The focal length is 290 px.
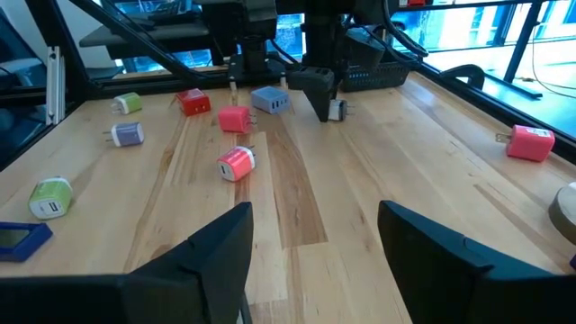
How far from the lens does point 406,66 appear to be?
56.7 centimetres

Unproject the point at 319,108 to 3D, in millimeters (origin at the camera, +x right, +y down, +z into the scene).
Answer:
(38, -82, 454)

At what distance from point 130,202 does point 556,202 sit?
0.438m

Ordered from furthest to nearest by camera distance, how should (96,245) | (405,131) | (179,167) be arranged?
(405,131), (179,167), (96,245)

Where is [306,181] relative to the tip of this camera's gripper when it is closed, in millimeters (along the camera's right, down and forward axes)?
(4, 5, 239)

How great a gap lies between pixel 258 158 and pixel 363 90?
29.4 cm

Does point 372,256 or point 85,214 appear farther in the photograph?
point 85,214

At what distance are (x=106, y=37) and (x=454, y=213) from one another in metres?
0.955

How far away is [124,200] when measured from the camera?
1.091ft

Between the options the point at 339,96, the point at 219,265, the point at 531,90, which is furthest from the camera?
the point at 531,90

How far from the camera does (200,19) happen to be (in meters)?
0.981

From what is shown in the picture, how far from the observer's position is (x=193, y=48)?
0.910m

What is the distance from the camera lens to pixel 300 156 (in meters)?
0.394

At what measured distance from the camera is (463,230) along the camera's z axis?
0.274 m

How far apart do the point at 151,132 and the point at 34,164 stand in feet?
0.513

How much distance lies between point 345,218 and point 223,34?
2.667 ft

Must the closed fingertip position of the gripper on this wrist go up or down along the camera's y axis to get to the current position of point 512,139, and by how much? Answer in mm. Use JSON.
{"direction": "up", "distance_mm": 46}

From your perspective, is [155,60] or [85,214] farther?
[155,60]

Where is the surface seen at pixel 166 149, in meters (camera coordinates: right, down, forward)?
(-0.186, -0.017, 0.424)

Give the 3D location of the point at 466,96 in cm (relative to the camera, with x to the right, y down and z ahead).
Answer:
(30.9, -11.6, 52.2)

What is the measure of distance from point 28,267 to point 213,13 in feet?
2.695

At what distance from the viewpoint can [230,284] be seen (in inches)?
3.06

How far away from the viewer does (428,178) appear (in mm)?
342

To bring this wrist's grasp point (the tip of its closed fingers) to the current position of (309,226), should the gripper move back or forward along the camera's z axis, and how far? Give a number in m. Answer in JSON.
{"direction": "forward", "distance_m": 0.179}

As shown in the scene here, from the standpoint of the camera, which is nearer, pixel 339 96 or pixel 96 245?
pixel 96 245

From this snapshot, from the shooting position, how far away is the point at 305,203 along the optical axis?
1.037 feet

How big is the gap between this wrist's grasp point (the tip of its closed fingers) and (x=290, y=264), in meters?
0.160
